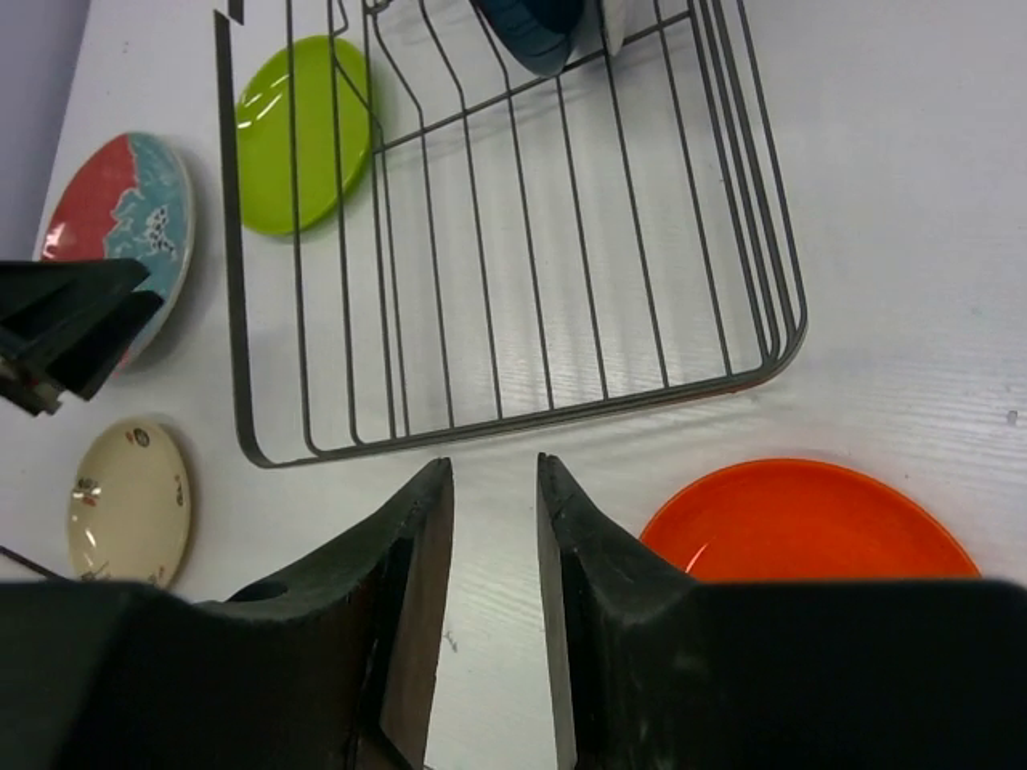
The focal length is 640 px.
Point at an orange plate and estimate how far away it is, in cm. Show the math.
Pixel: (803, 522)
Edges: (650, 520), (937, 520)
Size in the image = 937 − 650 = 287 px
Physical size ≈ 11.7 cm
Depth = focal length × physical size / size in the image = 640 × 11.7 / 287 = 26.1 cm
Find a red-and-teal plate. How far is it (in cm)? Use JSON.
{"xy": [121, 225], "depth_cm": 55.1}
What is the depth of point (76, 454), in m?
0.550
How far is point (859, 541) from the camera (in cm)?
26.7
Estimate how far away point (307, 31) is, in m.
0.488
